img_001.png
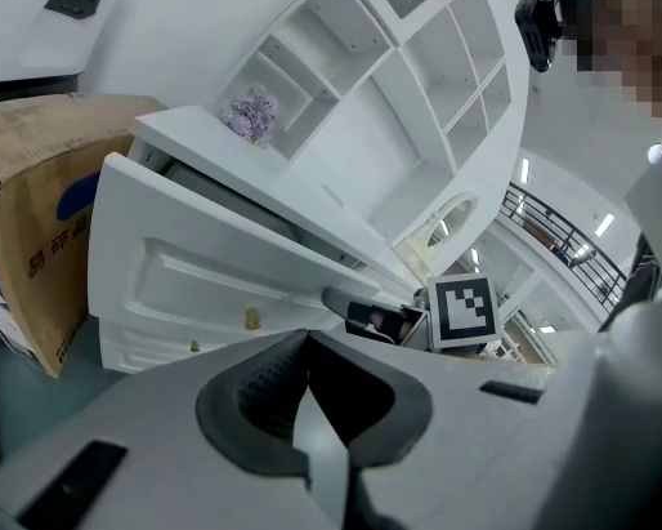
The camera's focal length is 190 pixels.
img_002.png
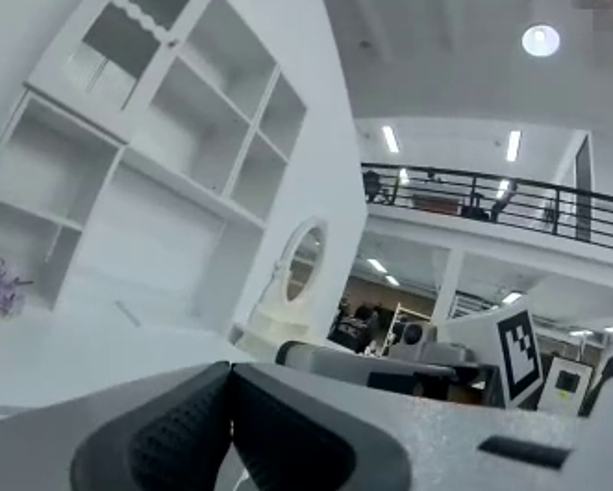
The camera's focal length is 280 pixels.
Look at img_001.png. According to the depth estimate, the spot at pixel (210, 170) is 15 cm from the camera.
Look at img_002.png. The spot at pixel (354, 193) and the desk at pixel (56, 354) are 257 cm apart.
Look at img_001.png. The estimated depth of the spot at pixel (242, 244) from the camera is 16 cm.
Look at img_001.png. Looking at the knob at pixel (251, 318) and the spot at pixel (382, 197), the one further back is the spot at pixel (382, 197).
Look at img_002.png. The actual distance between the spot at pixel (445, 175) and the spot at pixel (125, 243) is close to 531 cm.
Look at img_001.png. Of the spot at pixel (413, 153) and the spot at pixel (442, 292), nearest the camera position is the spot at pixel (442, 292).
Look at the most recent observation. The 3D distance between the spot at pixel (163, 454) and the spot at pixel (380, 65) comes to 632 cm.
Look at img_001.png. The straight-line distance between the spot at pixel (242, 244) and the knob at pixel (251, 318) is 11 cm.
